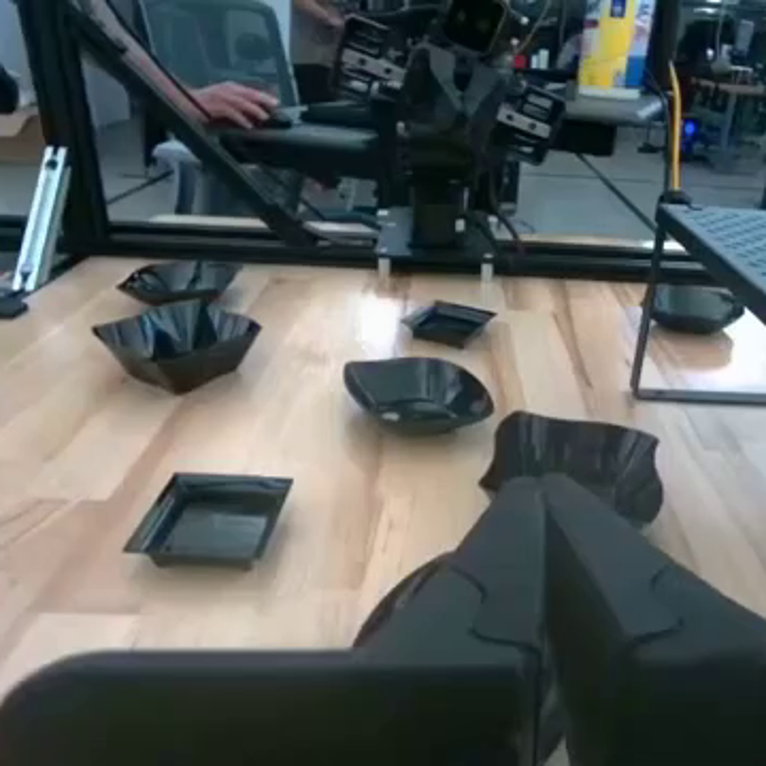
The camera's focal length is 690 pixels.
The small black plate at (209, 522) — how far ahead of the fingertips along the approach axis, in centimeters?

about 19.7 cm

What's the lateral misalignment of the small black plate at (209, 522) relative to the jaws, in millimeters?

left by 141 mm

